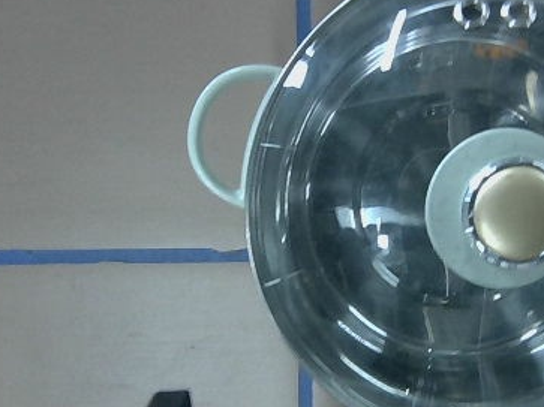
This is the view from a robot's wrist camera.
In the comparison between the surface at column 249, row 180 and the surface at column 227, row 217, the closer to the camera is the surface at column 249, row 180.
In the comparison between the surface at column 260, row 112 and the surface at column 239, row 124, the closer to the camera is the surface at column 260, row 112.
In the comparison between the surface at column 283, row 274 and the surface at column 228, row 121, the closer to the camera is the surface at column 283, row 274.
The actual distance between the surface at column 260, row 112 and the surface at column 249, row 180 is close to 3.5 cm.
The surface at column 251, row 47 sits 47.5 cm from the camera.
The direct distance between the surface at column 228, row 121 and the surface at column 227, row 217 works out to 6.5 cm.
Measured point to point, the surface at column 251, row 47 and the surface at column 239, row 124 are 5.2 cm apart.
